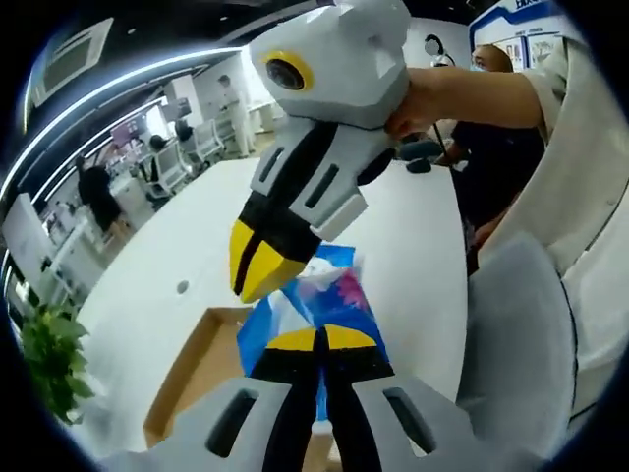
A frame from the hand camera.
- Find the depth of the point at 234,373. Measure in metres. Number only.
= 0.25
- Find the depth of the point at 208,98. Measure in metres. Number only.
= 4.03
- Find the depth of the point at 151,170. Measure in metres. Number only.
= 1.75
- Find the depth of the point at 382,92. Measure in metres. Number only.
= 0.07
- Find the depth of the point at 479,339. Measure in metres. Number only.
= 0.25
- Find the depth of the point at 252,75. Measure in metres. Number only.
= 3.88
